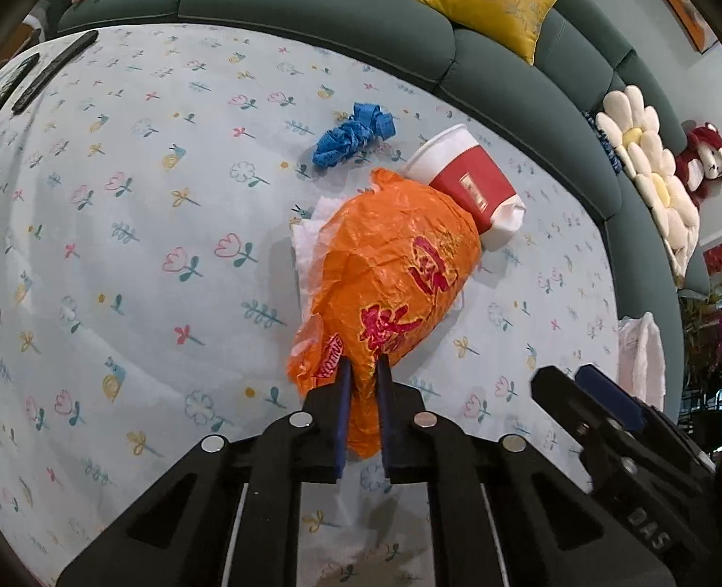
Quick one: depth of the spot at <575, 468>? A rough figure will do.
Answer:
189 millimeters
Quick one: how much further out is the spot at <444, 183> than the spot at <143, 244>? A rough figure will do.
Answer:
40 millimeters
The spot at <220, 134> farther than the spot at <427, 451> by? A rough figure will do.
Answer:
90 millimeters
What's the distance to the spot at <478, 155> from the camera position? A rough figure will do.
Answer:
191 millimeters
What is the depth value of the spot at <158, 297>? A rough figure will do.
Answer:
124 millimeters
